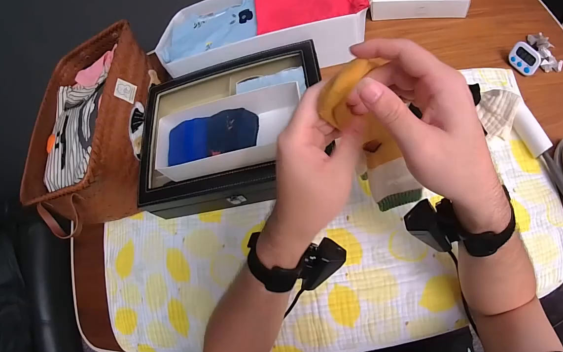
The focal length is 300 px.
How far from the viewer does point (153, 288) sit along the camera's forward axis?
494mm

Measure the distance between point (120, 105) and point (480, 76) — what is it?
668 millimetres

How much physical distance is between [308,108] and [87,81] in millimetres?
615

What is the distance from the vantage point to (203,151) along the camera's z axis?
1.367 feet

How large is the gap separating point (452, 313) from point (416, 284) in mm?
77

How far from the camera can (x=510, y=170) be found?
1.309 feet

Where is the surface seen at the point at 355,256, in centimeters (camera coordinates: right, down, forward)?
(10.6, 12.0, 42.9)

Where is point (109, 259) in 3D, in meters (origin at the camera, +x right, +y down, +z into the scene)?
(-0.362, 0.173, 0.537)

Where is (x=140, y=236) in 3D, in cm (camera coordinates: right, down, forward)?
(-27.8, 11.8, 53.7)

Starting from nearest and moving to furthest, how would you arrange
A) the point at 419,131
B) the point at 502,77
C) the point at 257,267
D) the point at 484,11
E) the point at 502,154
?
the point at 419,131 → the point at 257,267 → the point at 502,154 → the point at 502,77 → the point at 484,11

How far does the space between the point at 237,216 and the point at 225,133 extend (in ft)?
0.50

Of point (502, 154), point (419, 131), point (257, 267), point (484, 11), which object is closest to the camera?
point (419, 131)

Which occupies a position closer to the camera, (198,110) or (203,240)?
(198,110)

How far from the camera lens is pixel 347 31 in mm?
477

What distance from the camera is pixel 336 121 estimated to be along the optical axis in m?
0.26

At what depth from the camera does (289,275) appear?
0.974 ft

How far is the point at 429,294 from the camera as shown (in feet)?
1.26

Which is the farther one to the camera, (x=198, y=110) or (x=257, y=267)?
(x=198, y=110)

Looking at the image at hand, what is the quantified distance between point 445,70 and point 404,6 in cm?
49.5

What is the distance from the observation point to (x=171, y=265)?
0.50 meters

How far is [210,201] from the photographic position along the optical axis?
18.42 inches

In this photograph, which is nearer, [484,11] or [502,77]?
[502,77]

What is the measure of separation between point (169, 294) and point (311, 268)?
12.11 inches
